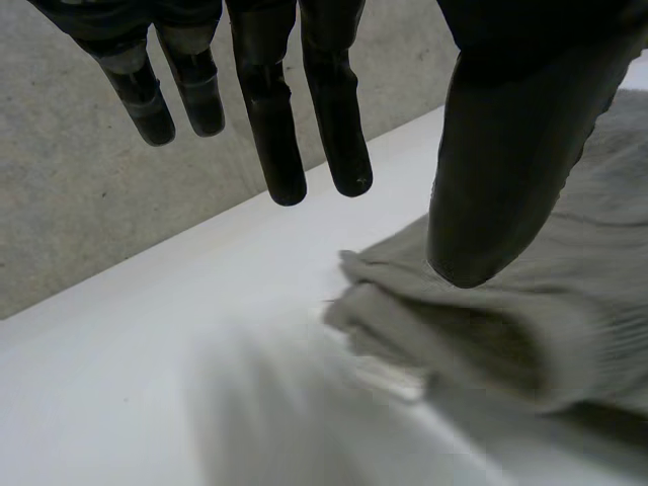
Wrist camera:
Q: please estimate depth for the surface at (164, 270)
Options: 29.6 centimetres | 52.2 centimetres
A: 52.2 centimetres
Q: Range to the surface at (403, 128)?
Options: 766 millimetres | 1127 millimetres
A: 766 millimetres
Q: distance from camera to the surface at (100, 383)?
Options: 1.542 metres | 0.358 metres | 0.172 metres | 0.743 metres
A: 0.358 metres
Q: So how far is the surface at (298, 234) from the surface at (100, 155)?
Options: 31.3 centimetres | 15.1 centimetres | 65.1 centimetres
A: 31.3 centimetres
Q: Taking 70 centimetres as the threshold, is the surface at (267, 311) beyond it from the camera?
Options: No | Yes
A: No
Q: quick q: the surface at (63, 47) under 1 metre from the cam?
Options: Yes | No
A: Yes
